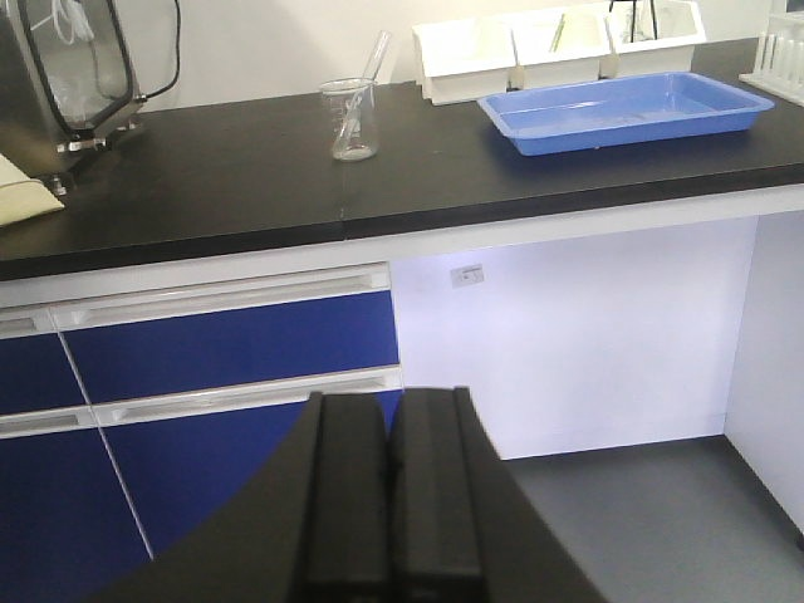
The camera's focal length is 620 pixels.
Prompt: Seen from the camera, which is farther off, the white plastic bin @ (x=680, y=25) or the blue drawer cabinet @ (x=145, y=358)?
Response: white plastic bin

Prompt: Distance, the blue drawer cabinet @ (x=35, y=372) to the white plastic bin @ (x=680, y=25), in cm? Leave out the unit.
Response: 114.5

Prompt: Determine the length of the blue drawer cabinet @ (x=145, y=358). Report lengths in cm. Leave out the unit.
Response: 38.4

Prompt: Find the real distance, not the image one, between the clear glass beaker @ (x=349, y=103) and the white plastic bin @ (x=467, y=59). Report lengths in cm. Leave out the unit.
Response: 51.9

